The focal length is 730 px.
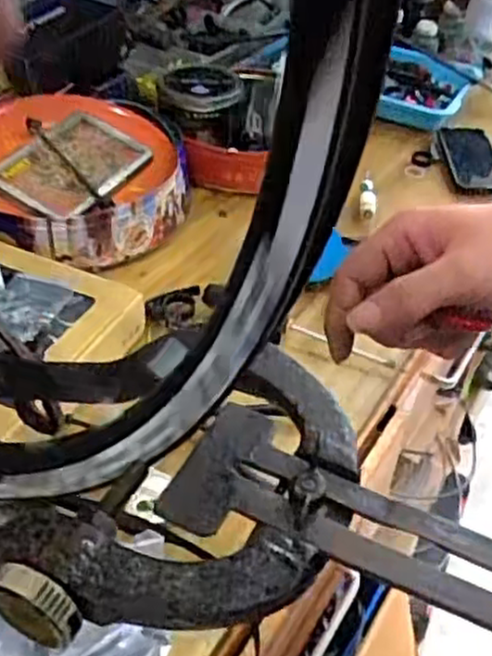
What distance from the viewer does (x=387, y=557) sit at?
0.22m

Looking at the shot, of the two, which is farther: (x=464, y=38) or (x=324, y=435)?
(x=464, y=38)

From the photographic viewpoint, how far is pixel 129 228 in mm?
860

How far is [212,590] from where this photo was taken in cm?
21.7

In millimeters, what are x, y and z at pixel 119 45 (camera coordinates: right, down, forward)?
(-206, -456, 1162)

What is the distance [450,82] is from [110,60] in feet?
1.99

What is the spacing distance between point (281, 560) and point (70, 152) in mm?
811

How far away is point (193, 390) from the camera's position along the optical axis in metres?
0.22

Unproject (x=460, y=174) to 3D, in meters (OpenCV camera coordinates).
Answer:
(0.366, -0.261, 1.230)

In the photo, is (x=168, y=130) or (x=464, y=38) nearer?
(x=168, y=130)

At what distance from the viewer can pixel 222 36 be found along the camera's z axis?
1.29 meters

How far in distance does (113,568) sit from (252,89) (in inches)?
38.24

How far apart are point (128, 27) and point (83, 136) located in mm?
334

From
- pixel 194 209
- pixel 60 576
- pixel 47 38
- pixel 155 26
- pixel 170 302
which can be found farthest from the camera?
pixel 155 26

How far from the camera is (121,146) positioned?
96.4 centimetres

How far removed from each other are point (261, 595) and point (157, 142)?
844 millimetres

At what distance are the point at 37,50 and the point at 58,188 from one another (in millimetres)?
307

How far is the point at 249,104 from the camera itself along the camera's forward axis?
42.54 inches

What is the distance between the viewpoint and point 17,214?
2.726ft

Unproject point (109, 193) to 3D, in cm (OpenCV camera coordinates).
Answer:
(-16.7, -16.6, 89.6)

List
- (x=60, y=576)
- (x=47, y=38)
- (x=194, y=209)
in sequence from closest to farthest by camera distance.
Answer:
(x=60, y=576) < (x=194, y=209) < (x=47, y=38)

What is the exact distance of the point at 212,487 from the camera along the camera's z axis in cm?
23.8

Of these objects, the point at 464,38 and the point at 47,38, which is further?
the point at 464,38
